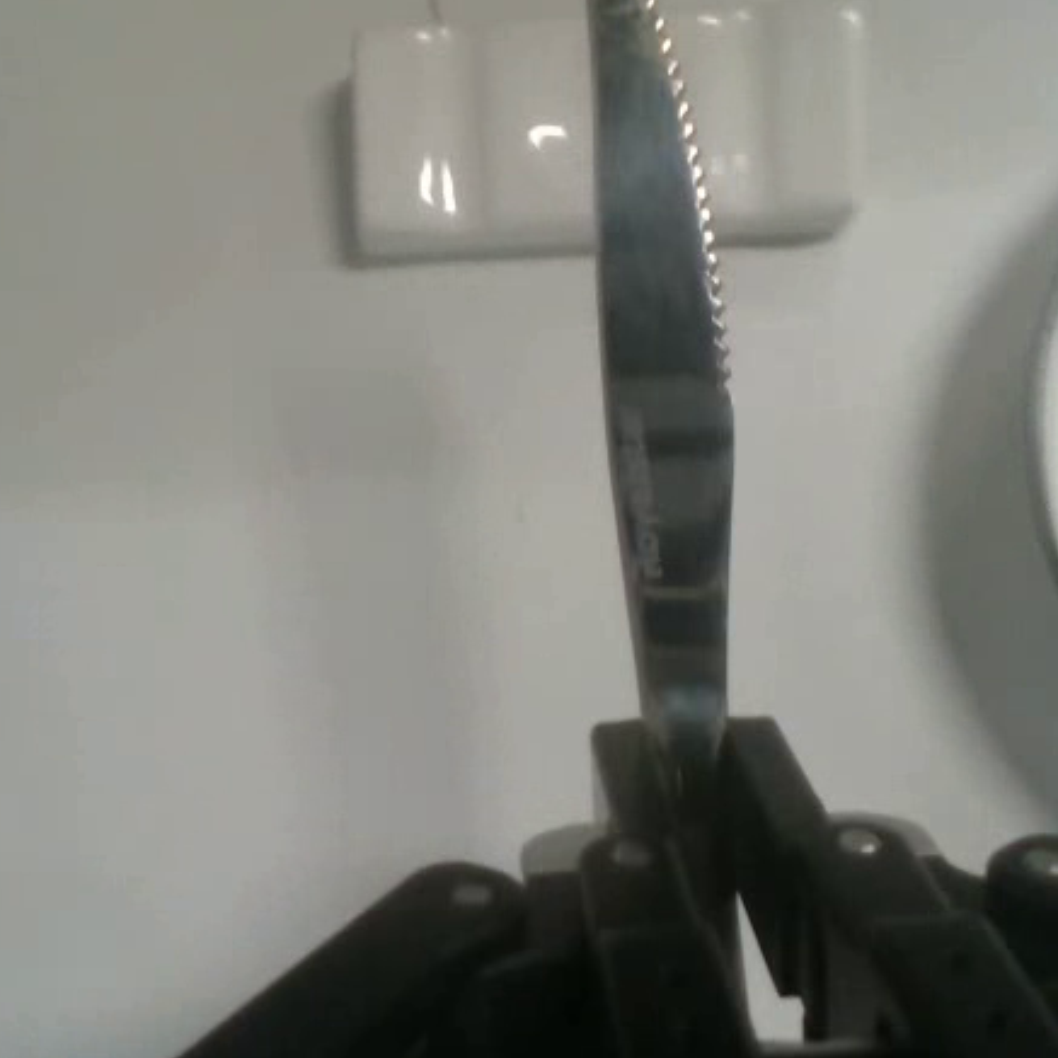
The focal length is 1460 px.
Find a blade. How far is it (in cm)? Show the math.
Location: (664, 354)
Edge pixels: (603, 378), (724, 368)
Size in pixels = sqrt((724 - 603)^2 + (378 - 368)^2) = 121 px
True size: about 1.3 cm
Distance from the camera = focal length * true size / size in pixels = 1460 * 1.3 / 121 = 15.7 cm
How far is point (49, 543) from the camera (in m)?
0.32
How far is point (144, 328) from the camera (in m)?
0.32
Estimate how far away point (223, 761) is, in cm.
31.0
